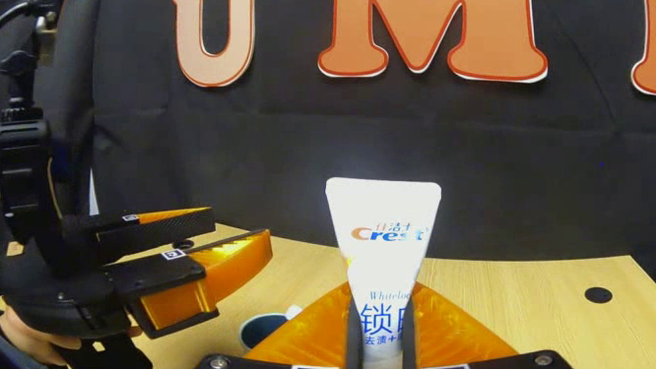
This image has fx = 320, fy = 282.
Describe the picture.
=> A gripper with orange fingers holds a white Crest tube above a light wooden table, with another orange-fingered gripper at left and big orange letters on a dark cloth behind.
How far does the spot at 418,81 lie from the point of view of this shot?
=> 442 mm.
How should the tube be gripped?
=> Hold it gently by its sides so that nothing gets squeezed out.
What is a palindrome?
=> A palindrome is a word or phrase that reads the same forwards and backwards.
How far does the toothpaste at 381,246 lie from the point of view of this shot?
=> 122 mm.
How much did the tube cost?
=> Can't tell from the photo.
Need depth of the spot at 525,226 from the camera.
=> 474 mm.
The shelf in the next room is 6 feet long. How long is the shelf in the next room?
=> The shelf in the next room is 6 feet long.
